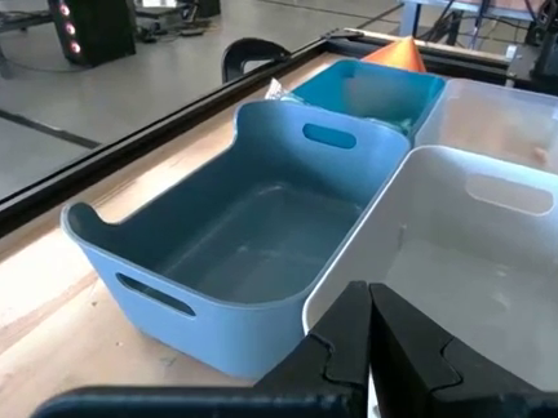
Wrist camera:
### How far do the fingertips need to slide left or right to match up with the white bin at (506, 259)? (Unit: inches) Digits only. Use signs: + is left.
-4.8

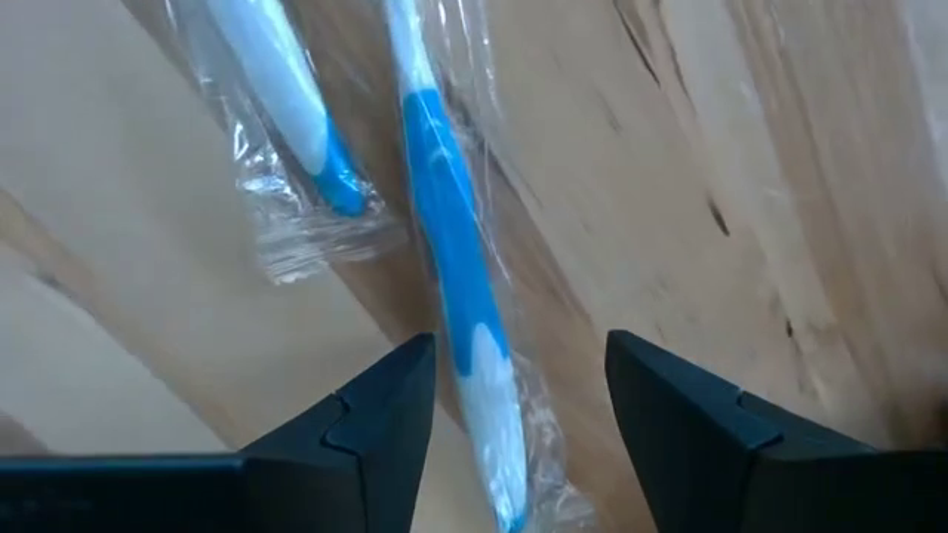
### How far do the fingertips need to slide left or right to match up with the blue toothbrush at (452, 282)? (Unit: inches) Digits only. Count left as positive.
+0.7

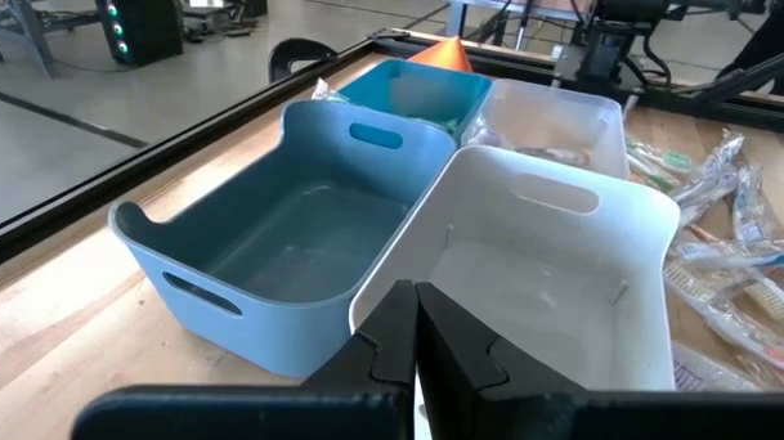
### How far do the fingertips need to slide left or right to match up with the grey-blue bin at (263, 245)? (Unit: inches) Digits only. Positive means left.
+3.7

